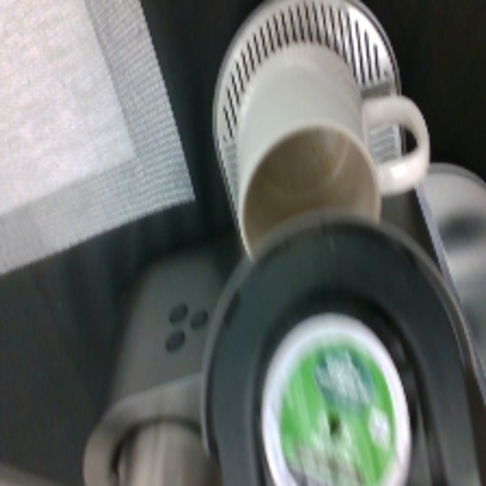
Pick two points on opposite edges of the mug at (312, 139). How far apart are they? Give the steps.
True size ~ 13.2 cm
Edge pixels: (237, 160), (419, 110)
Size in the image = sqrt((419 - 237)**2 + (160 - 110)**2) = 189 px
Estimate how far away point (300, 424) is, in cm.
18.6
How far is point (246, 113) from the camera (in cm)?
40.5
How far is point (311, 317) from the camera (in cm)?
19.2
